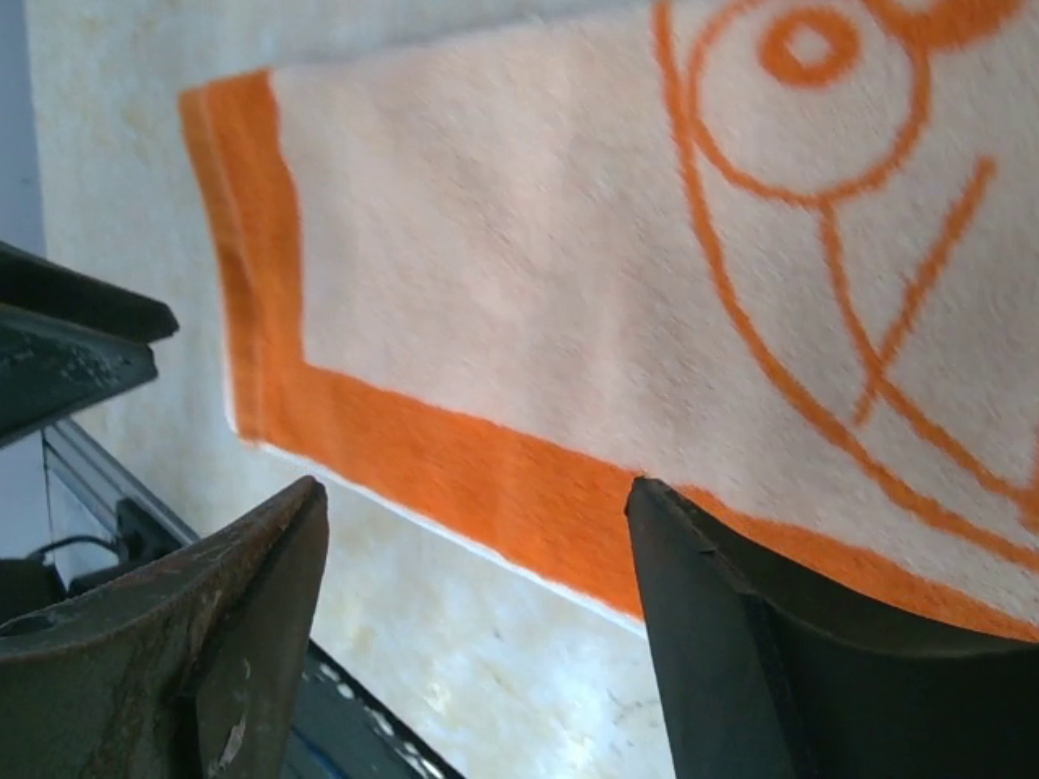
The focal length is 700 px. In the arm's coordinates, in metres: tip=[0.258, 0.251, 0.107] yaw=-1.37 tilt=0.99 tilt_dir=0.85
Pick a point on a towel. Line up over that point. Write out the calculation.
Towel: at (747, 250)
Going straight down, the gripper lands at: (680, 434)
Offset right in the image ≈ 0.019 m
Offset up in the image ≈ 0.053 m
Image right, in the arm's axes = (cos(yaw), sin(yaw)) = (cos(-1.37), sin(-1.37)) = (0.199, -0.980)
Image up, in the arm's axes = (-sin(yaw), cos(yaw)) = (0.980, 0.199)
Move = offset right · image right + offset up · image up = 0.019 · (0.199, -0.980) + 0.053 · (0.980, 0.199) = (0.056, -0.008) m
Target = tip + move = (0.258, 0.251) + (0.056, -0.008) = (0.314, 0.243) m
Distance to move = √(0.056² + (-0.008)²) = 0.057 m
Lined up before the move (within 0.02 m)? 0.057 ≥ 0.02, so no
